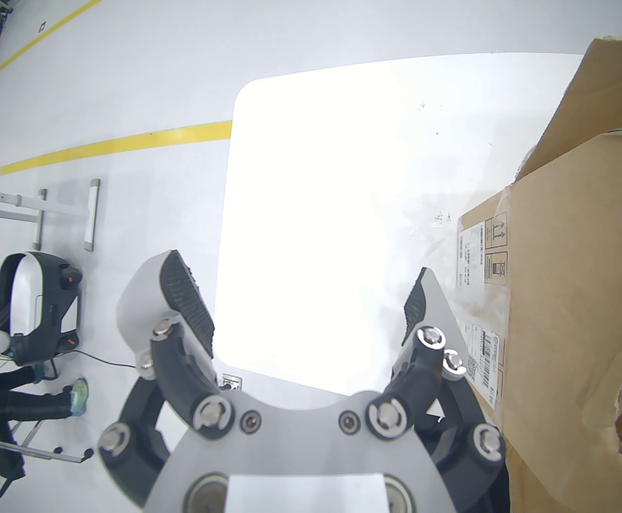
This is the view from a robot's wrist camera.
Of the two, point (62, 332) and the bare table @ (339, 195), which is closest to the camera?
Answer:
the bare table @ (339, 195)
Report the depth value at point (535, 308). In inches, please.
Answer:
roughly 6.7 inches
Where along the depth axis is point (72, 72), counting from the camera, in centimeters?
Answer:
roughly 165.6 centimeters
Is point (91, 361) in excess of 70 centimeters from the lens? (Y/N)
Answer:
Y
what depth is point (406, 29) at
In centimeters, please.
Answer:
roughly 99.1 centimeters
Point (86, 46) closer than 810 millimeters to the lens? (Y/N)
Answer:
N
